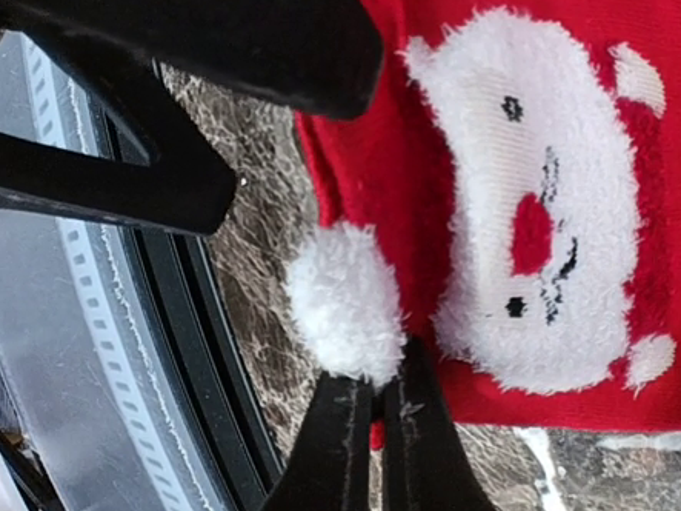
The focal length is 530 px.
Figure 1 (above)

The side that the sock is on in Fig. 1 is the right.
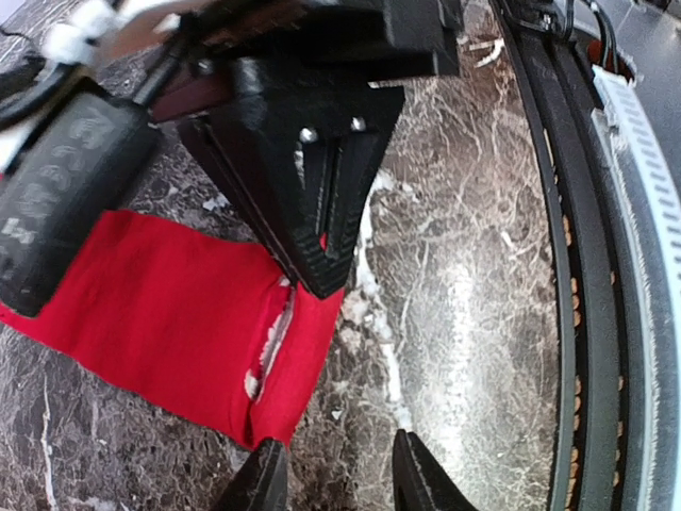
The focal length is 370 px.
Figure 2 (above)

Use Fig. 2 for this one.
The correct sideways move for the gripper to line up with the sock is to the left.
